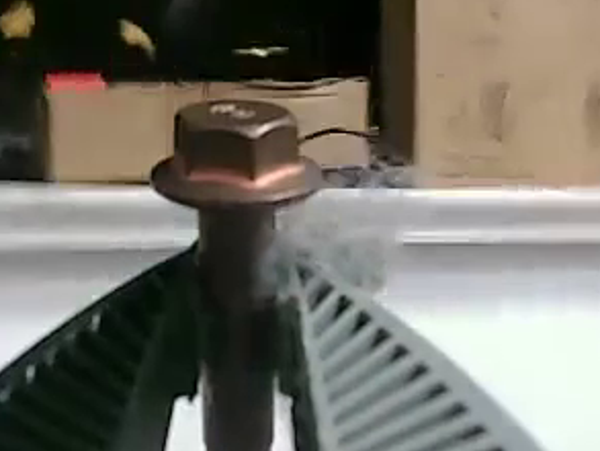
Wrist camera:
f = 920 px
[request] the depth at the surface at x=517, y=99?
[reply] 59.4 centimeters.
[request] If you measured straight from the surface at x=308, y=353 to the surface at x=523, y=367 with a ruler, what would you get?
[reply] 46.8 centimeters.
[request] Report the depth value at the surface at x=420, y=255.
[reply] 53.7 centimeters.
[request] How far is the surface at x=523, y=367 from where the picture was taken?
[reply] 55.4 centimeters.
